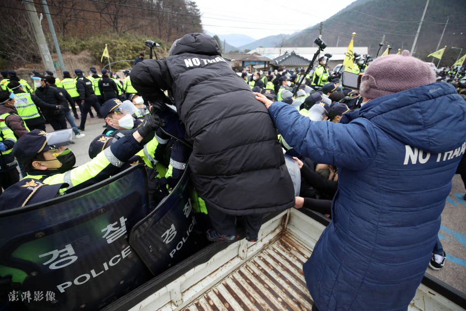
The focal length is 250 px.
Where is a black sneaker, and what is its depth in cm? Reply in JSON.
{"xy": [220, 237], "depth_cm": 148.9}
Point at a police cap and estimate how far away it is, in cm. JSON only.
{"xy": [31, 146], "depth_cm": 146.3}
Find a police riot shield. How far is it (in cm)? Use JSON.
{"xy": [169, 231], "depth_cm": 125.2}
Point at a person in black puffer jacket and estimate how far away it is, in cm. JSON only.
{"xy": [221, 135], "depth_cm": 108.1}
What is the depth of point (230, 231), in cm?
145.7
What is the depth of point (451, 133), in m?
0.892
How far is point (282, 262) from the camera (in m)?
1.723
